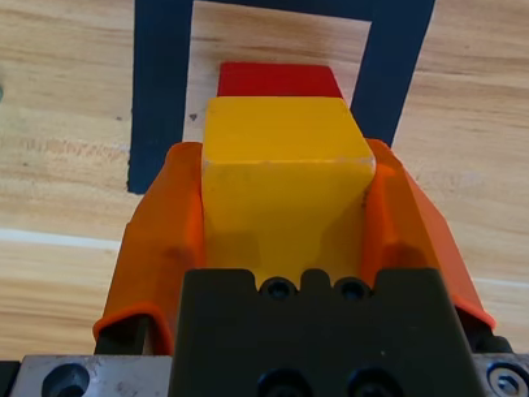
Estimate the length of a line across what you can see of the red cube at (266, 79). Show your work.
Actual size ≈ 3.9 cm
Edge pixels: (220, 78), (336, 81)
Apparent size = √((336 - 220)² + (81 - 78)²) = 116 px
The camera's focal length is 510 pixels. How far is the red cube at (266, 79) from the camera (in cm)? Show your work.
Depth = focal length × actual size / apparent size = 510 × 3.9 / 116 = 17.1 cm
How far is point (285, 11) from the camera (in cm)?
17.7
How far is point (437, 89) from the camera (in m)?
0.191
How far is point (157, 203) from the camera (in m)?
0.117
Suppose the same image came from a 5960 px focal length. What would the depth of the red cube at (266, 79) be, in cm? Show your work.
Depth = focal length × actual size / apparent size = 5960 × 3.9 / 116 = 200.4 cm
